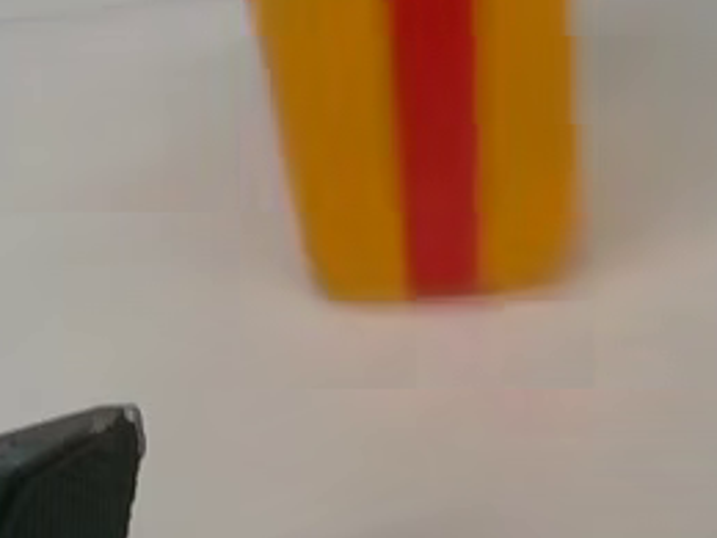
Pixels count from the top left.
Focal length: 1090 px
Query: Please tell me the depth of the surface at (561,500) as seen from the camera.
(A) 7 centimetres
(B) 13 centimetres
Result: (B) 13 centimetres
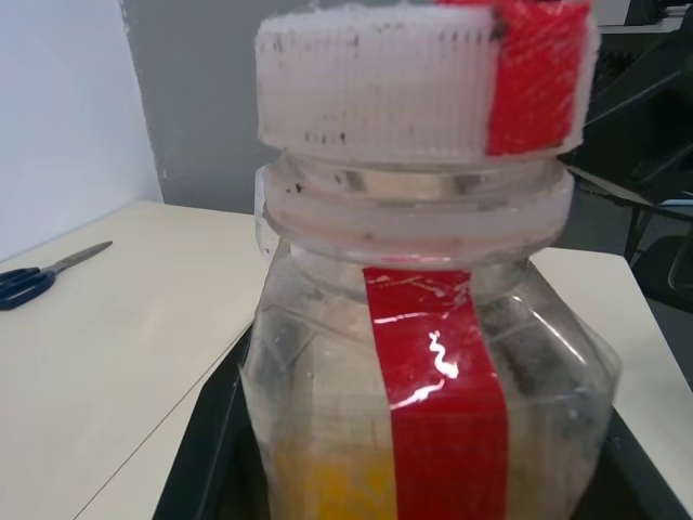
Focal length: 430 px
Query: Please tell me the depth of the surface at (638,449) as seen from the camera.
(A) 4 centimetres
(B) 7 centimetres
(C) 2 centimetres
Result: (B) 7 centimetres
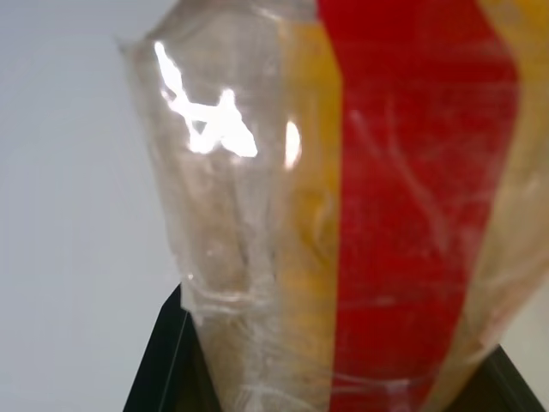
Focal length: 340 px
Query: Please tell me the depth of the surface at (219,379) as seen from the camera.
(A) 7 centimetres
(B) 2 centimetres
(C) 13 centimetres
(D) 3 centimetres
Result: (A) 7 centimetres
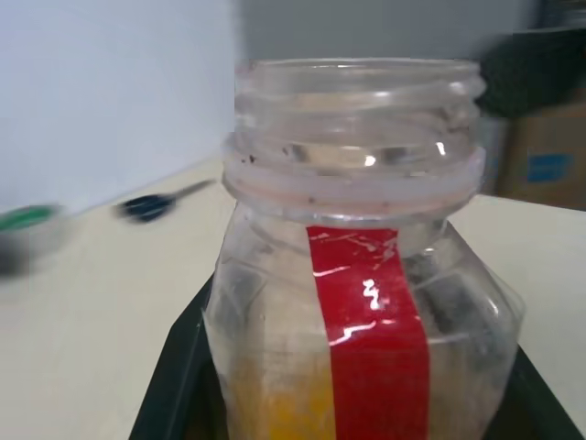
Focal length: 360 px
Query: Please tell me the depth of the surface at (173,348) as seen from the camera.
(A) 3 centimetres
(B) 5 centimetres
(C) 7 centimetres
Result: (C) 7 centimetres
